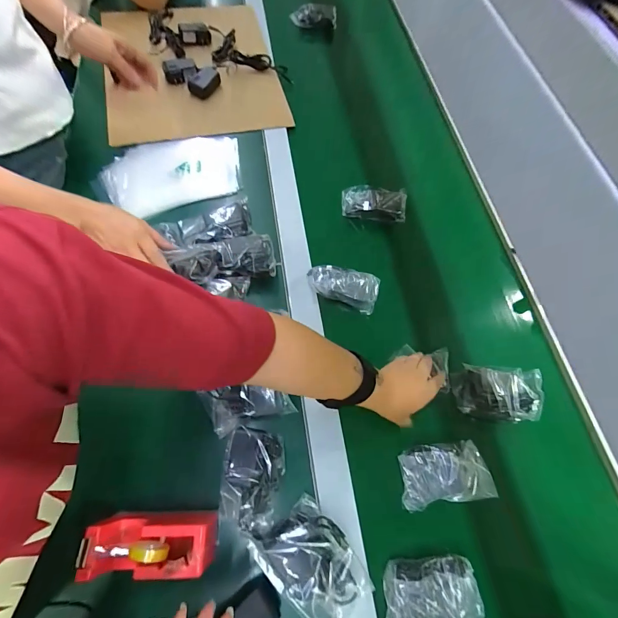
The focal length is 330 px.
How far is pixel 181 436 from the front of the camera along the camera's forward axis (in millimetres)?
522

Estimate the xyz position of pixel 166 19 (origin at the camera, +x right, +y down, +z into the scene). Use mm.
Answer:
(-377, -765, 864)

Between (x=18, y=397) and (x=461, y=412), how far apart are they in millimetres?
541

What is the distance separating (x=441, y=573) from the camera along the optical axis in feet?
1.342

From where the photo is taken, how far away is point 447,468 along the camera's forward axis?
17.91 inches

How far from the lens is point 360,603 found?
1.415 ft

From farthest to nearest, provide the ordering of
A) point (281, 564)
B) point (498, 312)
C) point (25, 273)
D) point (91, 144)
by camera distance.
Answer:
point (498, 312) > point (91, 144) > point (281, 564) > point (25, 273)

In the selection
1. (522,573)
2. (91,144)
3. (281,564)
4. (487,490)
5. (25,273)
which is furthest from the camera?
(91,144)

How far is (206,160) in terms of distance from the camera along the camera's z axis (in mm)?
671

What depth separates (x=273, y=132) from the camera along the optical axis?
29.22 inches

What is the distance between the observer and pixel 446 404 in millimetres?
548

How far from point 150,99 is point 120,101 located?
0.271 feet

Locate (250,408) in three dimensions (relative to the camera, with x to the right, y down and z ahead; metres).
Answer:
(-0.080, 0.135, 0.447)

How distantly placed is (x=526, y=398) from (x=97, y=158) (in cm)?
94.5

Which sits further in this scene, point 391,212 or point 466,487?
point 391,212

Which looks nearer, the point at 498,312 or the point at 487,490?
the point at 487,490

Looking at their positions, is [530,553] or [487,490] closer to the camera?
[487,490]

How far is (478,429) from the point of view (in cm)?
53.0

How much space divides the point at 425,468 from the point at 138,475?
414mm

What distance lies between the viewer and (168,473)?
19.59 inches

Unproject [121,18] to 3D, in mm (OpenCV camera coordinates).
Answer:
(-520, -807, 908)

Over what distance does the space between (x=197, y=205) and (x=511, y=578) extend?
0.906 metres

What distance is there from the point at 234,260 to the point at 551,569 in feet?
2.521
